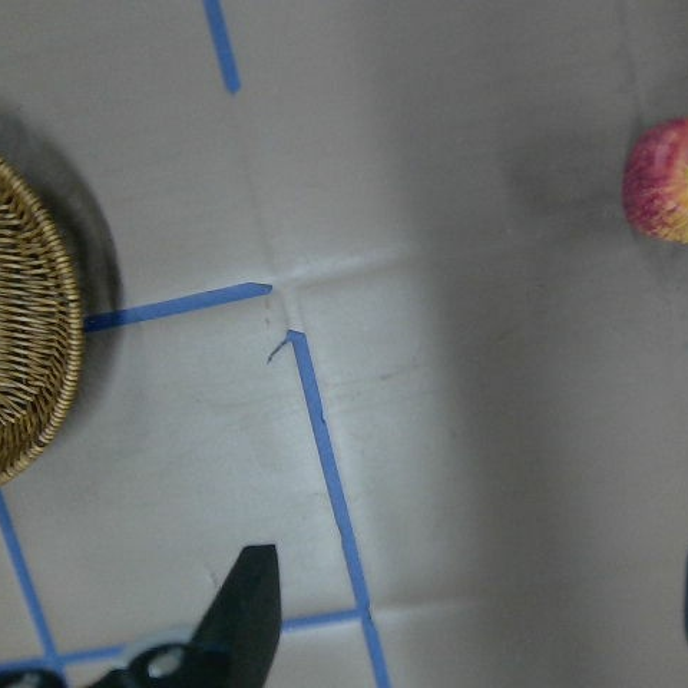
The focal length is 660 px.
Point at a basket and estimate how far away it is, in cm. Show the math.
Location: (16, 304)
Edges: (17, 174), (17, 473)
Size in pixels = 473 - 174 = 299 px
Physical size ≈ 18.3 cm
Distance = focal length * physical size / size in pixels = 660 * 18.3 / 299 = 40.4 cm
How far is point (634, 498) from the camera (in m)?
0.444
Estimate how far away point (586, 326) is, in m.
0.425
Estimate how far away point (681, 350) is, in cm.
42.5
